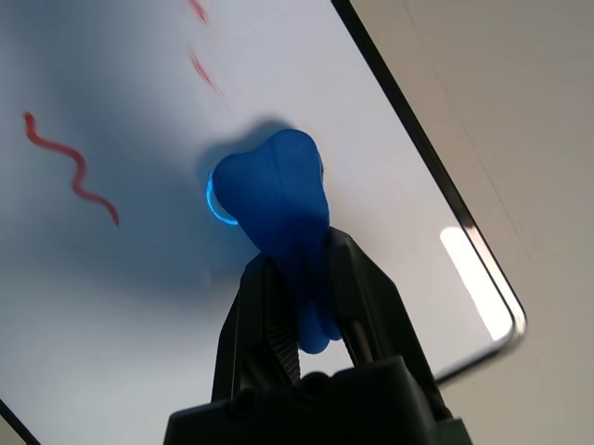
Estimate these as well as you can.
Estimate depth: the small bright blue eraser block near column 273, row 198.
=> About 12.4 cm.
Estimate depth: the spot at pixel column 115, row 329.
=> About 16.0 cm.
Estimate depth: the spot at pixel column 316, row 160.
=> About 12.6 cm.
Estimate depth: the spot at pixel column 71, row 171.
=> About 13.7 cm.
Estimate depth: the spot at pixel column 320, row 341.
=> About 13.1 cm.
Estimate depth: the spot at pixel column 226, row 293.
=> About 15.5 cm.
